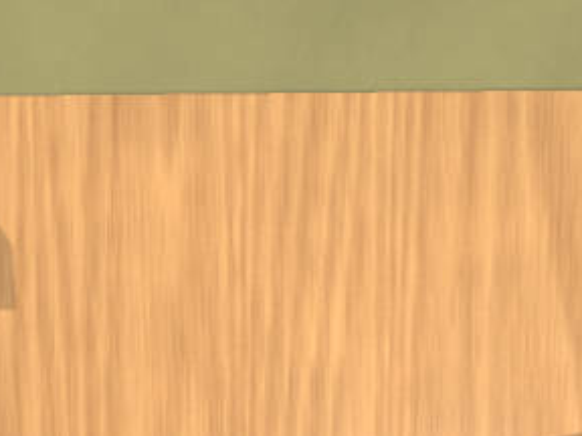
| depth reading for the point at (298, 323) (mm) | 174 |
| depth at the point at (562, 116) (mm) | 177 |
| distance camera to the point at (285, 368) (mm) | 175 |
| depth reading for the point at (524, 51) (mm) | 174 |
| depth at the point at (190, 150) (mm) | 167 |
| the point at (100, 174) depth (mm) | 165 |
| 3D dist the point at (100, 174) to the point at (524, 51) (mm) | 95 |
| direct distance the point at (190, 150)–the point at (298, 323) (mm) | 45 |
